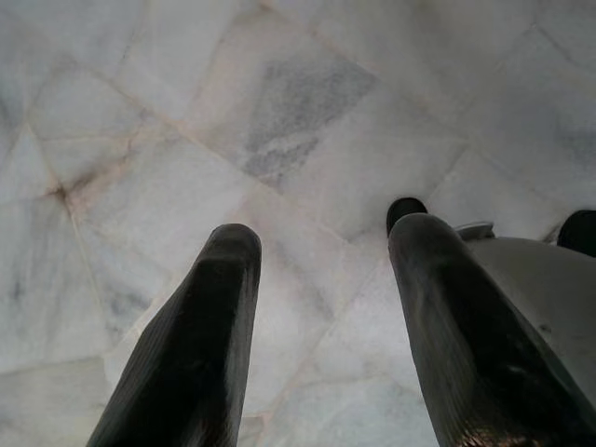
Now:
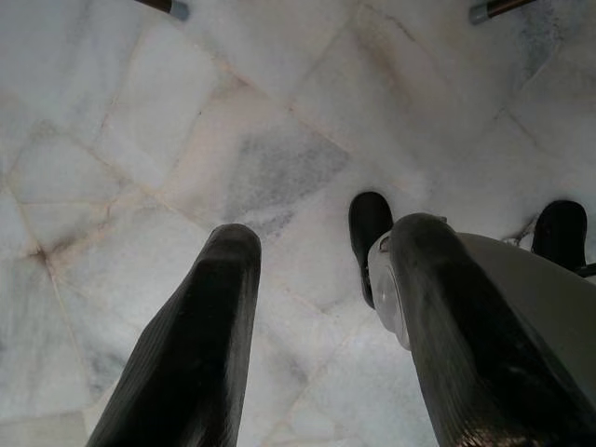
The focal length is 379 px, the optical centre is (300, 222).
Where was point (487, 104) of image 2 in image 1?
[516, 20]
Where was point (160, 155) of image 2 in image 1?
[182, 85]
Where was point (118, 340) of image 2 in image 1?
[138, 278]
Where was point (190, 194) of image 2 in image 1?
[212, 123]
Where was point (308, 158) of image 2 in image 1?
[333, 82]
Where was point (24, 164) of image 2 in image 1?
[45, 100]
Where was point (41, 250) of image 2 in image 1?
[61, 187]
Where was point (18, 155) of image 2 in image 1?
[38, 90]
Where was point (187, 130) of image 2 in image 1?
[210, 59]
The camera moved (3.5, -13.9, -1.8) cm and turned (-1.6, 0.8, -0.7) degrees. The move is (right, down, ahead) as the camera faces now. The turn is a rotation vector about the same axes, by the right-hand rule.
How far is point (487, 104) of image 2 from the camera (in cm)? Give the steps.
Same point in image 1: (516, 20)
Lens distortion: small
Without the rotation = (516, 20) rotated by (1.6, -0.8, 0.7) degrees = (515, 11)
Disparity in y = 11 − 104 = -93 px
Pixels from centre = 11 − 222 = -211 px
Depth = (focal length × move down − pixels from centre × move ahead) / disparity = (379 × (-13.9) − (-211) × (-1.8)) / (-93) = (-5268.1 − 379.8) / (-93) = -5647.9 / (-93) = 60.7 cm
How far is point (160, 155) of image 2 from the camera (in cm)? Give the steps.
Same point in image 1: (182, 85)
Lens distortion: small
Without the rotation = (182, 85) rotated by (1.6, -0.8, 0.7) degrees = (177, 71)
Disparity in y = 71 − 155 = -84 px
Pixels from centre = 71 − 222 = -151 px
Depth = (focal length × move down − pixels from centre × move ahead) / disparity = (379 × (-13.9) − (-151) × (-1.8)) / (-84) = (-5268.1 − 271.8) / (-84) = -5539.9 / (-84) = 66.0 cm
